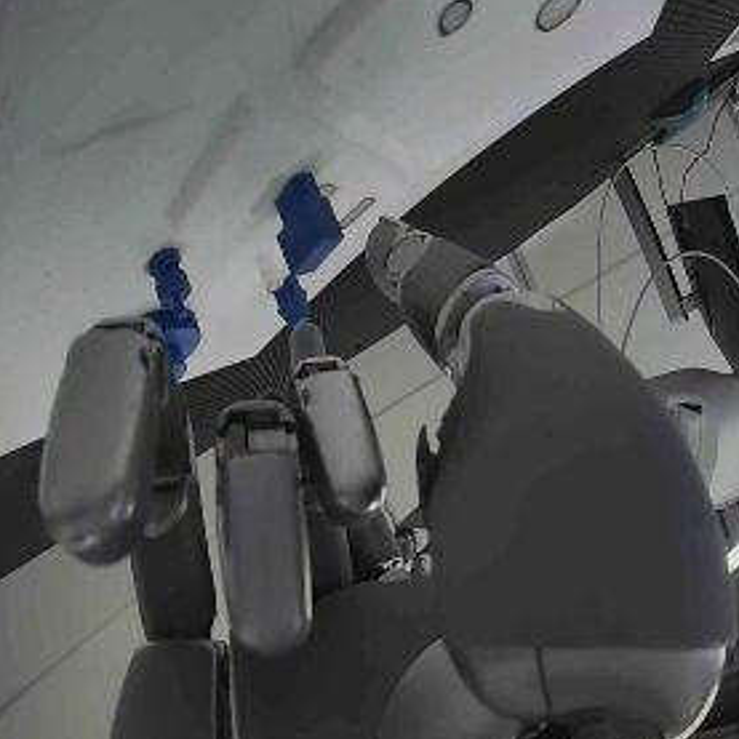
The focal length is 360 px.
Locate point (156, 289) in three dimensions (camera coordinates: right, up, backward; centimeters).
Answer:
(-8.5, 2.5, -12.9)

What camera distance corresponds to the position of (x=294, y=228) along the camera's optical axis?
0.422 feet

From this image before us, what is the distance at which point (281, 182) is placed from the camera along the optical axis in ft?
0.43

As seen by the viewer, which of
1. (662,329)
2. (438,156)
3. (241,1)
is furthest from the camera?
(662,329)

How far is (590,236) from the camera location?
1.14 m

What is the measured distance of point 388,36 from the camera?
3.40 inches

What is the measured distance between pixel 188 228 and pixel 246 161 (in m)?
0.03

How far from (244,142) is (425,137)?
0.09 meters

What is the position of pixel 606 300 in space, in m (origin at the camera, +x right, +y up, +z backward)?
(0.889, 0.214, -1.161)

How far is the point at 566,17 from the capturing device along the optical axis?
102mm

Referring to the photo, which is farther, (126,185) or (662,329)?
(662,329)

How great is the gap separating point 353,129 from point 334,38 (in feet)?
0.14

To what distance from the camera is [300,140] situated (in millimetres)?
116

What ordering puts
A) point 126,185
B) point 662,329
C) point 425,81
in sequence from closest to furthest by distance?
point 126,185
point 425,81
point 662,329

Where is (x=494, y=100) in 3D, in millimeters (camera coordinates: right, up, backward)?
(58, 105, -148)

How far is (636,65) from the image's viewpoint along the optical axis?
0.20m

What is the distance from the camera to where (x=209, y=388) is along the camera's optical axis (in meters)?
0.38

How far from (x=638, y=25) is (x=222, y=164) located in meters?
0.21

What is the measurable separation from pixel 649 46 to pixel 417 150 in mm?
216

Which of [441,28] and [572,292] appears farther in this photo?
[572,292]

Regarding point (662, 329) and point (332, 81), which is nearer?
point (332, 81)

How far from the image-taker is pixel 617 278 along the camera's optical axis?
3.713 ft

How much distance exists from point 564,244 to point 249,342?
1274 mm
